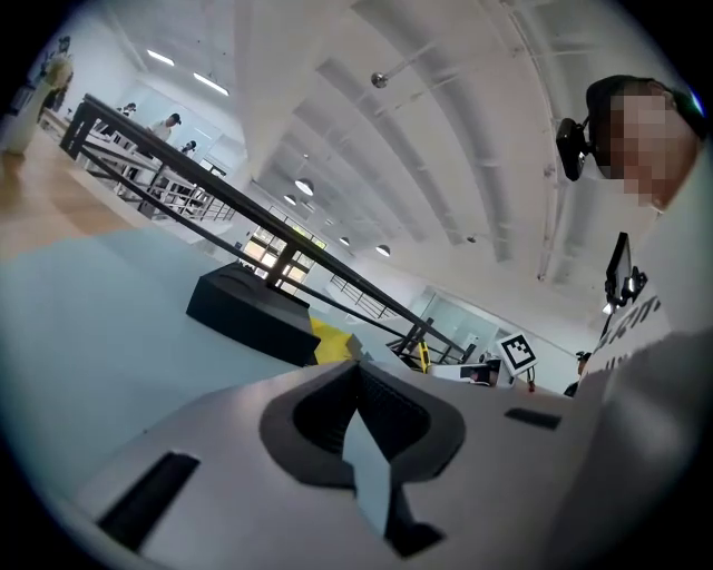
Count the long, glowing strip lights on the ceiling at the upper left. two
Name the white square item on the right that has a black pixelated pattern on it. a fiducial marker
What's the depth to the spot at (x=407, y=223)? 16.9 feet
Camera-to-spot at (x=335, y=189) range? 17.0 feet
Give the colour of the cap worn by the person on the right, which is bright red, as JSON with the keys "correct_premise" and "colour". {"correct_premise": false, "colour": "black"}
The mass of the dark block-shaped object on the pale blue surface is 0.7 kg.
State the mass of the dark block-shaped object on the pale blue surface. The dark block-shaped object has a mass of 0.7 kg.
